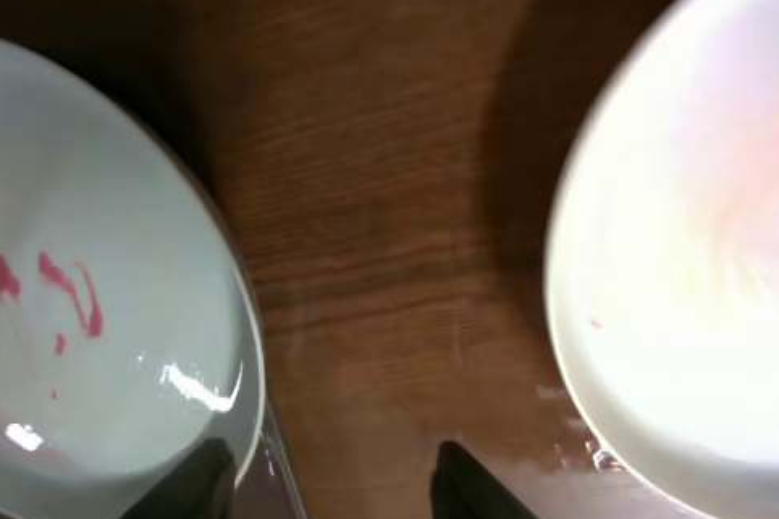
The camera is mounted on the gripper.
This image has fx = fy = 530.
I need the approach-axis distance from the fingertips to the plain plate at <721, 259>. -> 7.9 cm.
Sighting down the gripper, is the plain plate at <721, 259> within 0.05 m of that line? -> Nope.
